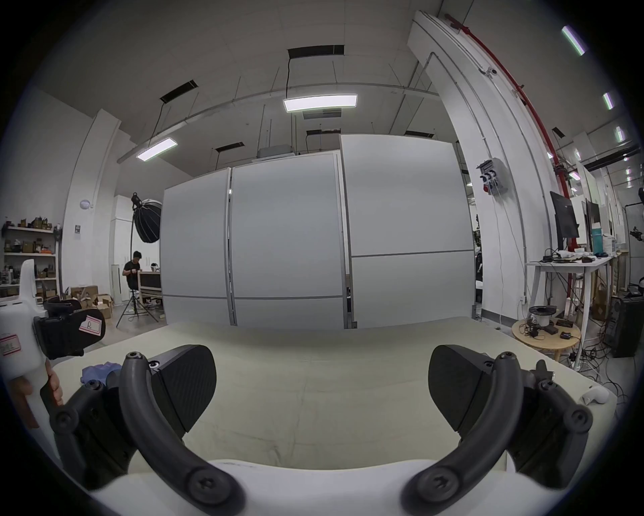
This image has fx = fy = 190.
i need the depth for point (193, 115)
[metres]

2.933 metres.

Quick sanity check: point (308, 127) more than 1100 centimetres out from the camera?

No.

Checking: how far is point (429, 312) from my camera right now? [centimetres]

141.8 centimetres.

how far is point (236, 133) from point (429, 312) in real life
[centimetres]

747.0 centimetres.

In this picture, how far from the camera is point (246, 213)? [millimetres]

1561 millimetres.

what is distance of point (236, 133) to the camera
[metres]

5.422 metres.

